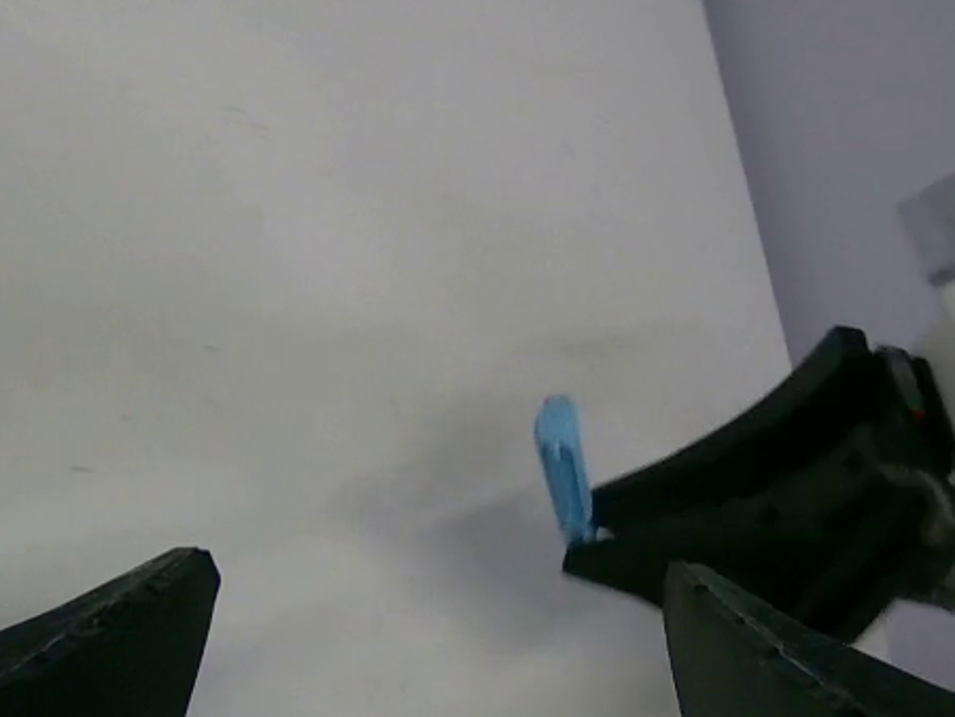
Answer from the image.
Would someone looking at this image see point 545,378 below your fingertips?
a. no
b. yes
a.
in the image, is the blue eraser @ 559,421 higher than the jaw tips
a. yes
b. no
a.
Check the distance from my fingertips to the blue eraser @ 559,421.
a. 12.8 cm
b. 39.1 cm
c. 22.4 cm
a.
